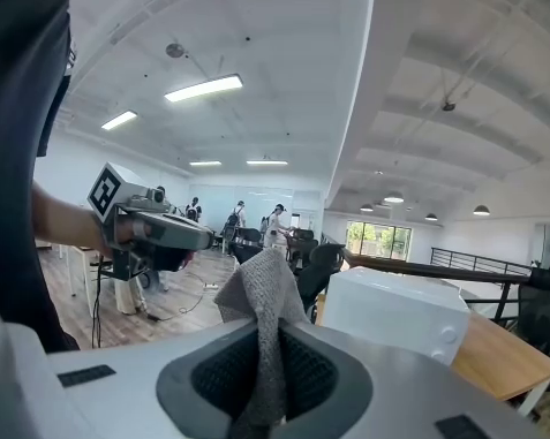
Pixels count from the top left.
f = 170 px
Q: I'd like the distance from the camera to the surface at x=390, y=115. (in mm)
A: 3041 mm
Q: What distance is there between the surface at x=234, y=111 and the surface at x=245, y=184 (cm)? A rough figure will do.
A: 246 cm
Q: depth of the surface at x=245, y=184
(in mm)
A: 5818 mm
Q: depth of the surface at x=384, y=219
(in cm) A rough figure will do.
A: 601 cm
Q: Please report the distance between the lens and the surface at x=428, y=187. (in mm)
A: 5487 mm
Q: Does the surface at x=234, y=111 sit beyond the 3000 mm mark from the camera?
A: yes
